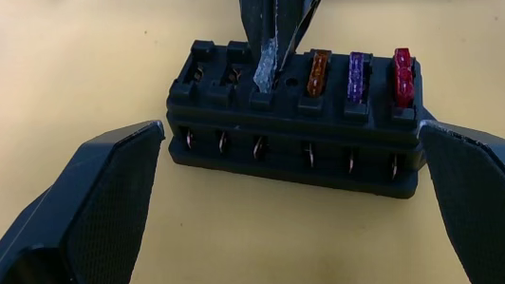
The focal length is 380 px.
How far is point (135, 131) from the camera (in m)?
0.088
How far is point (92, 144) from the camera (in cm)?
7.7
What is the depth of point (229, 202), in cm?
14.0
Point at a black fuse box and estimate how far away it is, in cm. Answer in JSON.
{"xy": [327, 141], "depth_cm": 12.6}
